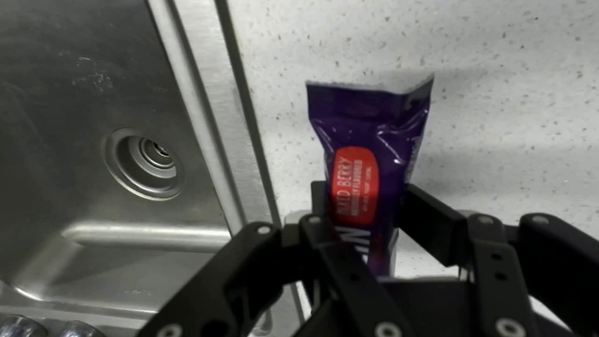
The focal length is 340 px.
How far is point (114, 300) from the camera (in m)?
0.452
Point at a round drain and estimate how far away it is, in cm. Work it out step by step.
Location: (140, 158)
Endpoints: (103, 145), (182, 184)
Span in pixels = sqrt((182 - 103)^2 + (184 - 145)^2) = 88 px
Real span: about 11.5 cm
Depth = focal length * real span / span in pixels = 340 * 11.5 / 88 = 44.4 cm
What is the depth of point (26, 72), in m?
0.401
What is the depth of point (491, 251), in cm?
9.6
